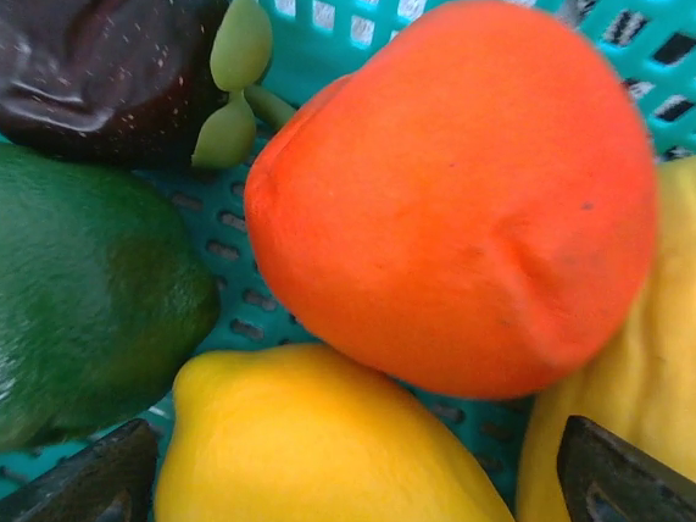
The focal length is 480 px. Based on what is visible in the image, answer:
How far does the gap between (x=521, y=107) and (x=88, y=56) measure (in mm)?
77

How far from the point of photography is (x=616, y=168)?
0.074 m

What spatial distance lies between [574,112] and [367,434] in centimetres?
6.1

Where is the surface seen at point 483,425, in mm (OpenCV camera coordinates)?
(38, 46, 132)

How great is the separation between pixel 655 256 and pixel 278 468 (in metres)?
0.081

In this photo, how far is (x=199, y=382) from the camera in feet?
0.297

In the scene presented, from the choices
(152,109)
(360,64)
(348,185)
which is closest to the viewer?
(348,185)

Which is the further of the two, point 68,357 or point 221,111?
point 221,111

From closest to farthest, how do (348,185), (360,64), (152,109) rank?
(348,185), (152,109), (360,64)

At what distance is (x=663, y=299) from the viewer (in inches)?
3.49

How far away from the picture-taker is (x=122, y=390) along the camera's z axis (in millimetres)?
93

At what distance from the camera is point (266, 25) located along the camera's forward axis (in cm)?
11.2

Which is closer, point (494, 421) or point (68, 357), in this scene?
point (68, 357)

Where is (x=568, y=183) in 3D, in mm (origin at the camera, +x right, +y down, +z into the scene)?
(33, -11, 71)

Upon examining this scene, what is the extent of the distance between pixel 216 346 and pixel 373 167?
0.276 ft

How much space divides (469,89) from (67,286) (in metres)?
0.074

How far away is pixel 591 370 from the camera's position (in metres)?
0.096

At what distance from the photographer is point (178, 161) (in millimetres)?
114

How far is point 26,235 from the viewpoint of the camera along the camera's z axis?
0.080 meters

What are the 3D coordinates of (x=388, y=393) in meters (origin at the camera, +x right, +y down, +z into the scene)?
(0.008, 0.025, 0.090)

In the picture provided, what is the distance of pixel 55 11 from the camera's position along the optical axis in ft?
0.278

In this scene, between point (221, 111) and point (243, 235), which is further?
point (243, 235)
